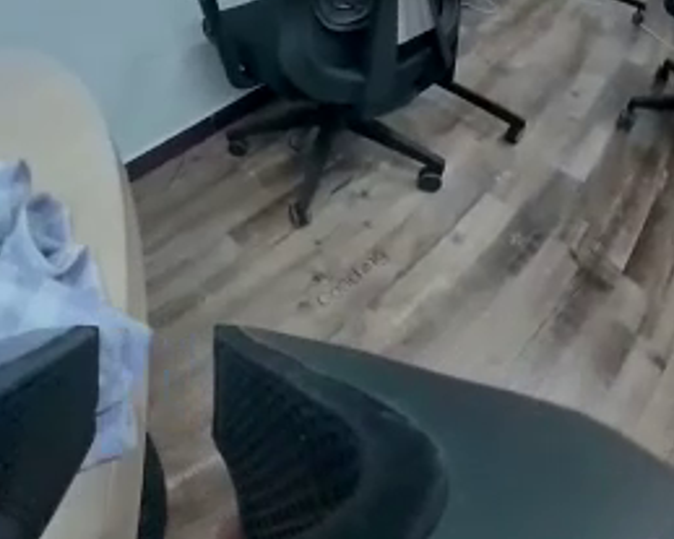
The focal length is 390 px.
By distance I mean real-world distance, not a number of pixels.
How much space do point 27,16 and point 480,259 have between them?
1.265 m

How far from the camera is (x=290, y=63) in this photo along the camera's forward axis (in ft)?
2.218

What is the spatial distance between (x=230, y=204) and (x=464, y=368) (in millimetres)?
713

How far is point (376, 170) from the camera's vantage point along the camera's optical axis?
1.184 meters

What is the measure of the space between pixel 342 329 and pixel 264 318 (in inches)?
6.88

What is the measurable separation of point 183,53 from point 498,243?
3.313 feet

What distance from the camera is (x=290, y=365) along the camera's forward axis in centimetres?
9.7

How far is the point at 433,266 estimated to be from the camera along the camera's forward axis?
102.9 cm

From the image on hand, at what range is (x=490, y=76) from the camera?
1.416 metres

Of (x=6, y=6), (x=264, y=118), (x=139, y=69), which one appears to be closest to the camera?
(x=6, y=6)

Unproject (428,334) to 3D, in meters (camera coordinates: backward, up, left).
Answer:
(-0.943, -0.141, -0.196)

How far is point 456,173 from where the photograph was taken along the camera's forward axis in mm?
1183

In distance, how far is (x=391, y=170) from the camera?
118.5 centimetres

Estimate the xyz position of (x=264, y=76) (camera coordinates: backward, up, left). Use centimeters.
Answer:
(-79.7, 41.4, 13.7)

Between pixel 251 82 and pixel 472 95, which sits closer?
pixel 251 82

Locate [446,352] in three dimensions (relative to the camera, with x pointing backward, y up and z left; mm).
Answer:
(-923, -176, -231)

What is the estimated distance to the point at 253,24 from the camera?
81.7 cm

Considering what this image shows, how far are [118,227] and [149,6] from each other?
1019 millimetres

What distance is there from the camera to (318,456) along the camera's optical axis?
87mm

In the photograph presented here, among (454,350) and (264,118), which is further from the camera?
(264,118)

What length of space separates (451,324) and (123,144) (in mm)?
1010

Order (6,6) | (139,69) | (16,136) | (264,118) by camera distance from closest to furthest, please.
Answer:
(16,136) < (6,6) < (139,69) < (264,118)

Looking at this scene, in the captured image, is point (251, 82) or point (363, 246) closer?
point (251, 82)
